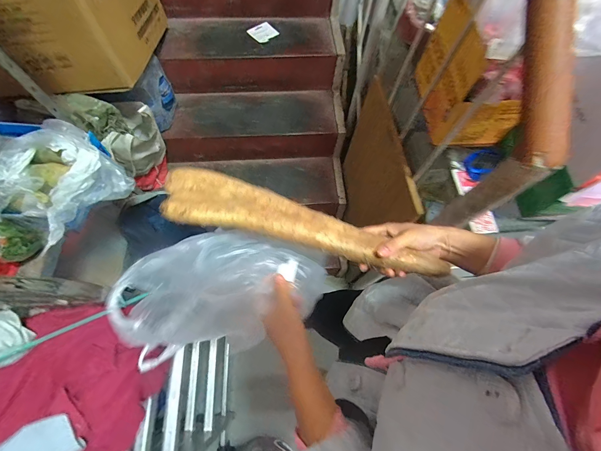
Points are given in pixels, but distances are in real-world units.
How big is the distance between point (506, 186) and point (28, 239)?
0.938 meters

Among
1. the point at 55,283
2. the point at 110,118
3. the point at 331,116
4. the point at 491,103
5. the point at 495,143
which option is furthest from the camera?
the point at 331,116

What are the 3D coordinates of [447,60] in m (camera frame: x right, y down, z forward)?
(0.285, -0.319, 0.525)

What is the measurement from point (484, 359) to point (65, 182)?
748 millimetres

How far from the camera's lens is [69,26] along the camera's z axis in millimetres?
665

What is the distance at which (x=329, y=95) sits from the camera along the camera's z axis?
1.120 metres

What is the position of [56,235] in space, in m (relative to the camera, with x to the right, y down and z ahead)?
(-0.481, 0.020, 0.535)

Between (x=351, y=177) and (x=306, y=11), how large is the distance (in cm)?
71.8

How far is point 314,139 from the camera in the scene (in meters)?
1.116

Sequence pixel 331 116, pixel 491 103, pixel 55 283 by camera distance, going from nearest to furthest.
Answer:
pixel 55 283, pixel 491 103, pixel 331 116

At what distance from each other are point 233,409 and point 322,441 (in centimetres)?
100.0

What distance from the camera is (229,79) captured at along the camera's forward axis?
113.9 centimetres

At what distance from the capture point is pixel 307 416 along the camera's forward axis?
28.7cm

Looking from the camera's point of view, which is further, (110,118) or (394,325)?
(110,118)

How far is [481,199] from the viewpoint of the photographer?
0.438 meters

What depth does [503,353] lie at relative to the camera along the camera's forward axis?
16.1cm

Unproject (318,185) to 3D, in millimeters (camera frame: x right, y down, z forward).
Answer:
(81, -179, 1205)

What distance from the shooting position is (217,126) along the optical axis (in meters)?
1.049

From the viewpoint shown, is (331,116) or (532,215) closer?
(532,215)

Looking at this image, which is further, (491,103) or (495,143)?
(495,143)

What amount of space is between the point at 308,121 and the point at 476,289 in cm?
102.6

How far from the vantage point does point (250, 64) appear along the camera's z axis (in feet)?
3.571

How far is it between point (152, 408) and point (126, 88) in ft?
2.849
